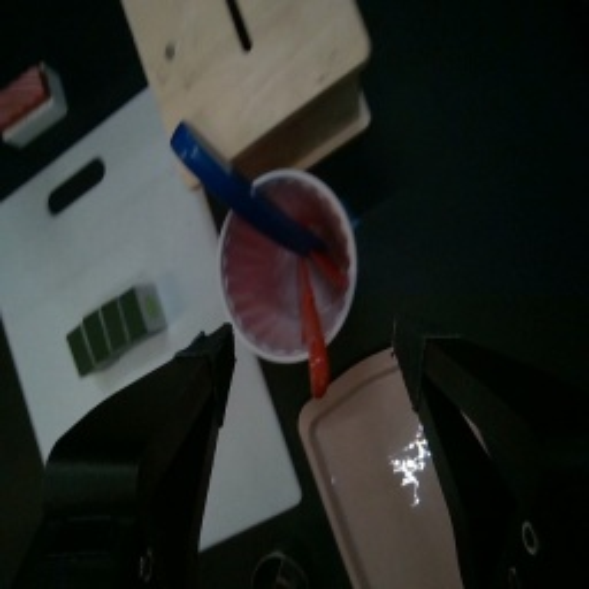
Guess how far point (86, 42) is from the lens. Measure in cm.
39.7 cm
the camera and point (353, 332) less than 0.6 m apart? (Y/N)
Y
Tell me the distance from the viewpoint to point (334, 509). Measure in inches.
14.1 in
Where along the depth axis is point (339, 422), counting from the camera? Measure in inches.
14.1 in
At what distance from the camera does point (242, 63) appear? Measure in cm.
24.7 cm
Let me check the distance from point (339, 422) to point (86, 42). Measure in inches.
16.3 in
